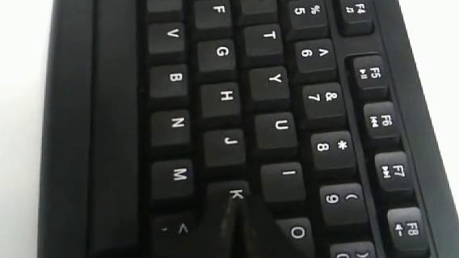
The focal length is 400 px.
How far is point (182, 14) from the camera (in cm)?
16.1
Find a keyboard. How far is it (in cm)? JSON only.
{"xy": [242, 76], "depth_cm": 15.2}
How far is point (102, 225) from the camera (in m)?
0.135
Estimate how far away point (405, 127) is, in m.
0.144
